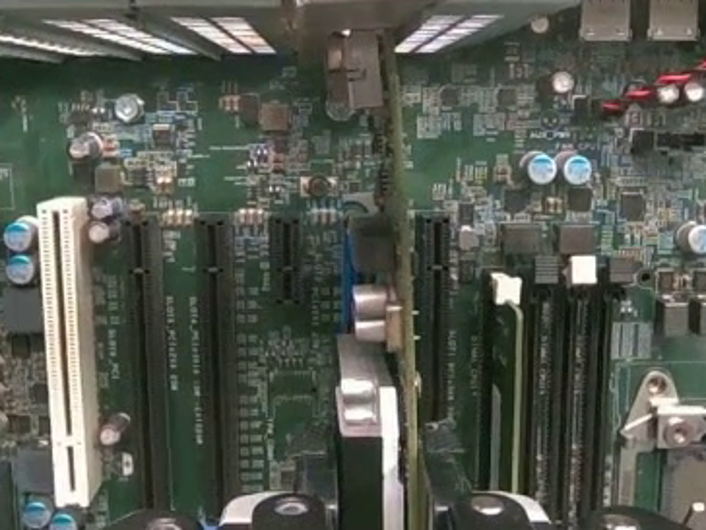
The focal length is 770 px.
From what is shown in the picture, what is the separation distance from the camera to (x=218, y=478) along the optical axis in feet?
0.750

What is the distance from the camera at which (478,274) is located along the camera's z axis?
0.221m

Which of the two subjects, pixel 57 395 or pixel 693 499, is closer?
pixel 57 395

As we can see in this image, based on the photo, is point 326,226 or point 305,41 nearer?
point 305,41

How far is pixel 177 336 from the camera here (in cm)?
22.2

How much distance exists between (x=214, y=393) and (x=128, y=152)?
0.239 ft

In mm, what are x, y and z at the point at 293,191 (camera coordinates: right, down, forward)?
(-17, -21, 215)

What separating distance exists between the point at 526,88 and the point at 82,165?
12.6 cm

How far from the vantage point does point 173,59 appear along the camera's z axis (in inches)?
8.10

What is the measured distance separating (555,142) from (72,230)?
0.135 m

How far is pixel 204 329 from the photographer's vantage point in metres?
0.220

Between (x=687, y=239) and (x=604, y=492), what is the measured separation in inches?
3.12

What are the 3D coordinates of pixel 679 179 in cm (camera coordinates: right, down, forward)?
(9.3, -2.4, 21.7)

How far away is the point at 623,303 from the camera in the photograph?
0.223 m

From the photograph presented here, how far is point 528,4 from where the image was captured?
0.346 feet

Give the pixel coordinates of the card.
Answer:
(377, 455)

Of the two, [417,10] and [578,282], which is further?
[578,282]

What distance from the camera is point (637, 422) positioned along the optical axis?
0.230m
